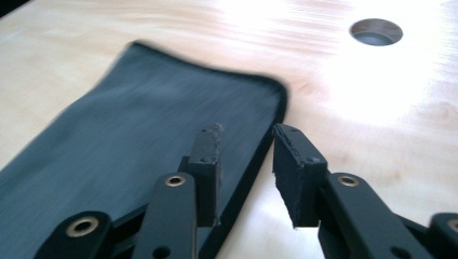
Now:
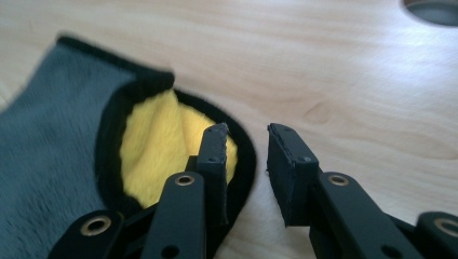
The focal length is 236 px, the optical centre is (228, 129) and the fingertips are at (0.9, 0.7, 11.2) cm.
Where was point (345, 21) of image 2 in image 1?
[318, 40]
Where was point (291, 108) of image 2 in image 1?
[289, 87]
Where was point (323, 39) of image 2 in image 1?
[306, 50]
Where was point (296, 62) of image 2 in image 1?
[291, 62]
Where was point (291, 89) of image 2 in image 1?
[289, 77]
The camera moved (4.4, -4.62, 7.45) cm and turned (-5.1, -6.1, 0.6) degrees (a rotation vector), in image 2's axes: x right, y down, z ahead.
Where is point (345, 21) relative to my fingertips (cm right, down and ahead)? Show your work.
Match in image 1: (318, 40)
Lens distortion: small
With the camera's turn undone = (318, 40) rotated by (5.1, 6.1, -0.6) degrees = (351, 9)
Disparity in y = 9 - 21 = -12 px
Pixels from centre = 9 - 129 = -120 px
Depth = (focal length × move down - pixels from centre × move ahead) / disparity = (236 × (-4.62) - (-120) × 7.45) / (-12) = (-1090.32 - (-894)) / (-12) = -196.32 / (-12) = 16.4 cm
Right of the camera = (x - centre x) × depth / focal length = (345 - 228) × 16.4 / 236 = 8.1 cm
Down from the camera = (y - centre y) × depth / focal length = (21 - 129) × 16.4 / 236 = -7.5 cm
Offset = (right, down, depth) - fingertips = (8.1, -7.5, 16.4) - (0.9, 0.7, 11.2) = (7.2, -8.2, 5.2) cm
If I closed now, would that point be between the fingertips? no
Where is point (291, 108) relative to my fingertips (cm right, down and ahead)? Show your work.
Match in image 1: (289, 87)
Lens distortion: small
With the camera's turn undone = (289, 87) rotated by (5.1, 6.1, -0.6) degrees = (318, 62)
Disparity in y = 62 - 108 = -46 px
Pixels from centre = 62 - 129 = -67 px
Depth = (focal length × move down - pixels from centre × move ahead) / disparity = (236 × (-4.62) - (-67) × 7.45) / (-46) = (-1090.32 - (-499.15)) / (-46) = -591.17 / (-46) = 12.9 cm
Right of the camera = (x - centre x) × depth / focal length = (291 - 228) × 12.9 / 236 = 3.4 cm
Down from the camera = (y - centre y) × depth / focal length = (108 - 129) × 12.9 / 236 = -1.1 cm
Offset = (right, down, depth) - fingertips = (3.4, -1.1, 12.9) - (0.9, 0.7, 11.2) = (2.5, -1.8, 1.7) cm
If I closed now, would that point be between the fingertips? no
